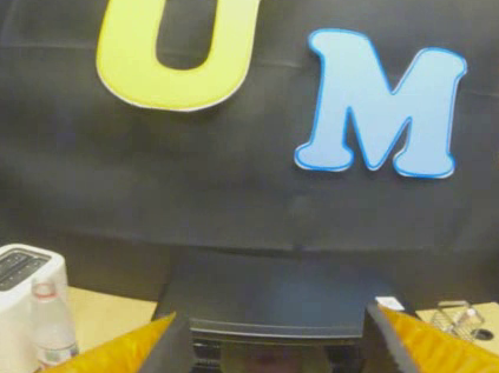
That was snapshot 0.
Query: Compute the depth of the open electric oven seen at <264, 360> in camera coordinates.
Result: Estimated at 52.8 centimetres.
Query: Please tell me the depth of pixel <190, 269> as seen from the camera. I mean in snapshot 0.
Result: The depth is 57.5 centimetres.
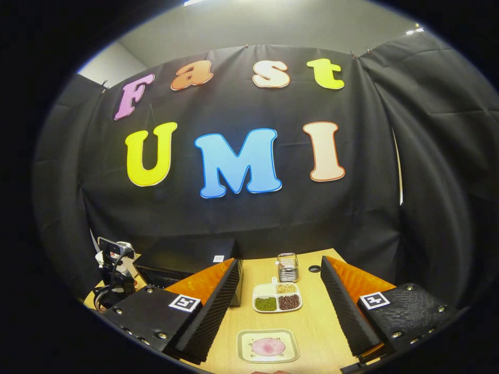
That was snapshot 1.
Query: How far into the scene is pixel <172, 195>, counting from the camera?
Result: Roughly 66.0 centimetres.
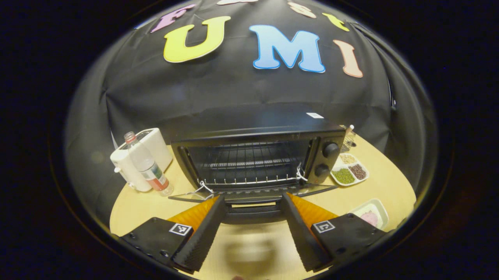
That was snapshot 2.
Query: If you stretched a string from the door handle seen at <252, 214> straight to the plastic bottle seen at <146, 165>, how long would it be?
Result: About 29.7 centimetres, straight-line.
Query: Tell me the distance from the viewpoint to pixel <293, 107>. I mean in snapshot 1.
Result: About 64.3 centimetres from the camera.
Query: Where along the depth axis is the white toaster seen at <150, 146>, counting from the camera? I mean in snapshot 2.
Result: It's 33.2 centimetres away.
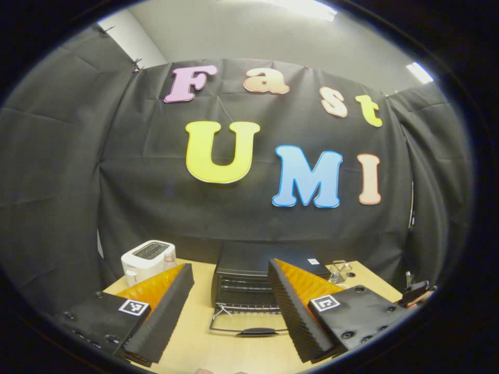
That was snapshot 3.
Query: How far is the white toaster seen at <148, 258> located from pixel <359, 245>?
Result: Approximately 110.7 centimetres.
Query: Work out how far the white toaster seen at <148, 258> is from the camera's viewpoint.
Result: It's about 43.8 centimetres away.
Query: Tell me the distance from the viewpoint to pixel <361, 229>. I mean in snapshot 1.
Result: 65.7 centimetres.
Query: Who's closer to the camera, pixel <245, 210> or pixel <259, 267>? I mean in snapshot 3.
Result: I'd say pixel <259, 267>.
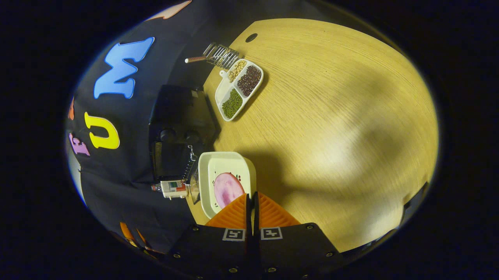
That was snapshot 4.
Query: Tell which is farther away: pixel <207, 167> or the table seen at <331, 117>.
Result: Pixel <207, 167> is farther.
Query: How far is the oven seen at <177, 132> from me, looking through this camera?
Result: Close to 26.3 centimetres.
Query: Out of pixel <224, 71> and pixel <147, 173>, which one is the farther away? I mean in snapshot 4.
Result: Probably pixel <147, 173>.
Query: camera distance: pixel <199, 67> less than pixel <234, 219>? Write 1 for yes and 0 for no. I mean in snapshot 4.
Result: 0
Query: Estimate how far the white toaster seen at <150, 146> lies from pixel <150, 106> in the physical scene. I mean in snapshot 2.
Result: Just about 30.7 centimetres.
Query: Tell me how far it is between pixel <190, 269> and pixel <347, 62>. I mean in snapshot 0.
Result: About 53.2 centimetres, straight-line.
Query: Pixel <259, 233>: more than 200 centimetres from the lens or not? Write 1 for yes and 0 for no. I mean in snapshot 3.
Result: 0
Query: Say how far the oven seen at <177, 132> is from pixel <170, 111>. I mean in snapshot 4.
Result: Around 6.5 centimetres.
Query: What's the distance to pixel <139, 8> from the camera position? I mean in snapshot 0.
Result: Roughly 66.0 centimetres.
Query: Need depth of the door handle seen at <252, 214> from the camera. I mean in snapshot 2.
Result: 13.5 centimetres, roughly.
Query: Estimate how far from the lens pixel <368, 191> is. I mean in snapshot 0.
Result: Around 75.8 centimetres.
